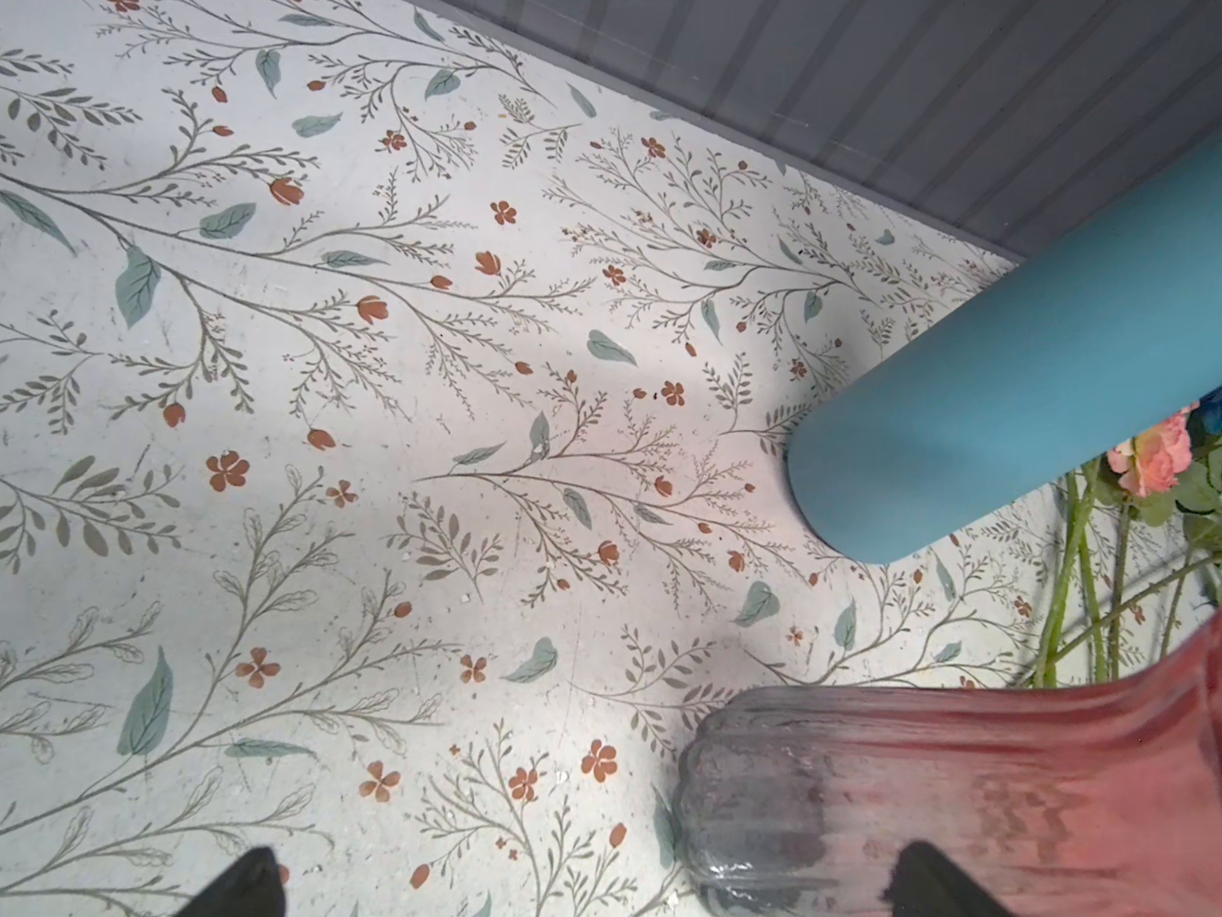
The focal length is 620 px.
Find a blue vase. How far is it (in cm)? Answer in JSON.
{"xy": [1208, 270], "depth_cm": 20.7}
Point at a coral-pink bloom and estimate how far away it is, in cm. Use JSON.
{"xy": [1153, 458], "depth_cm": 46.2}
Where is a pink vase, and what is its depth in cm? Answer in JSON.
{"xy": [1215, 815], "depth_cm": 10.9}
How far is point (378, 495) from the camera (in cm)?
28.1
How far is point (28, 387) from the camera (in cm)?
24.4
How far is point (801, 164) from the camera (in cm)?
51.9
